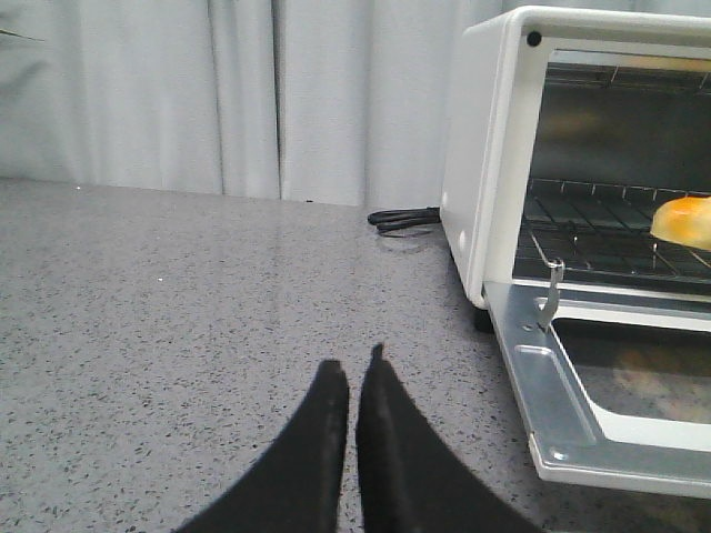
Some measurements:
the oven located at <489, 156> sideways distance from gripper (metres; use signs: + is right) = +0.080
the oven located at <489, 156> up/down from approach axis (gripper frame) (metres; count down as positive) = -0.009
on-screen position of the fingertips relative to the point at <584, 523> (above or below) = above
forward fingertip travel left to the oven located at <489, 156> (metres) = 0.215
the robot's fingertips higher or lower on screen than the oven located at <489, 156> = lower
